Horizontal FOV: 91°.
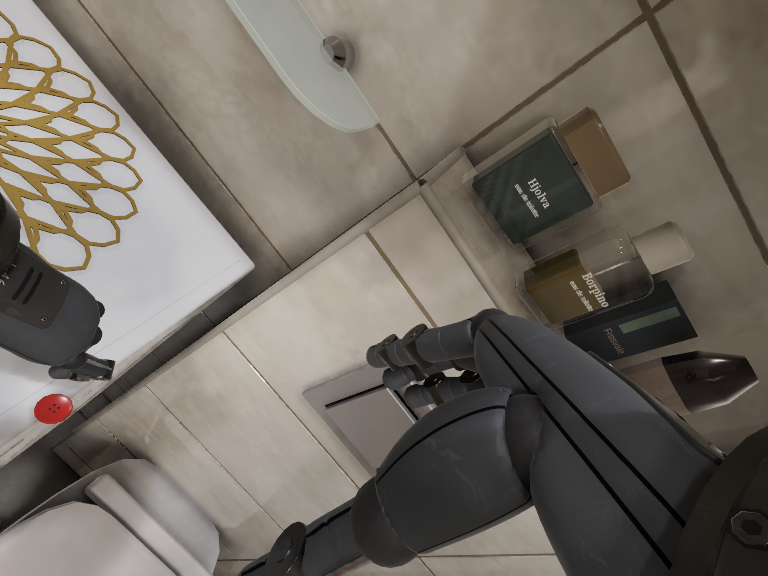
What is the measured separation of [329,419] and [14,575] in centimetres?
51.5

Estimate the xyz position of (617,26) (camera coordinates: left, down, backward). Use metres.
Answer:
(-0.201, -0.225, -0.325)

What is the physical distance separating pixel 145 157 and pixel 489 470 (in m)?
0.573

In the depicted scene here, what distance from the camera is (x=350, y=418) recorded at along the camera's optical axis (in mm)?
426

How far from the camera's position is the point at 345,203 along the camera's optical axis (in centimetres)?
50.1

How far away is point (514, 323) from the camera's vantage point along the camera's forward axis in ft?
0.340

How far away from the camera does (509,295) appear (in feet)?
1.074

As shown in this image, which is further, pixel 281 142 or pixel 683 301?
pixel 281 142

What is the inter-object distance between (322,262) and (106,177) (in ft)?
0.986

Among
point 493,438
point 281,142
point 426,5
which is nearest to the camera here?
point 493,438

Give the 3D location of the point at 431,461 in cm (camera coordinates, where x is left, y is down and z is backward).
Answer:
(-1.0, 3.5, -7.6)

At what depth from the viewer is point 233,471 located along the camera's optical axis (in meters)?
0.629

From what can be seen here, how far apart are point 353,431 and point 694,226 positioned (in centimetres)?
41.4

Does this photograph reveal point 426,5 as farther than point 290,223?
No

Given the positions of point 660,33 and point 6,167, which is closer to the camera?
point 660,33

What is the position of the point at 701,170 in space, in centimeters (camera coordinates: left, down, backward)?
(-29.4, -10.9, -35.0)

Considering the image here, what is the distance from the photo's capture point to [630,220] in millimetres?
390

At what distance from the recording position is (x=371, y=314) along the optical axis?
36.5 cm

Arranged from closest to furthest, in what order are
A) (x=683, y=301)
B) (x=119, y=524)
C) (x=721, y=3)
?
1. (x=721, y=3)
2. (x=683, y=301)
3. (x=119, y=524)

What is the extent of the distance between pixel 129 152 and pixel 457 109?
0.409 m

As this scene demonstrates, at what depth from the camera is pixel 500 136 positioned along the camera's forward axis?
39.7 centimetres

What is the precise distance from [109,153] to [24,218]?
135 mm

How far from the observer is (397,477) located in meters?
0.080
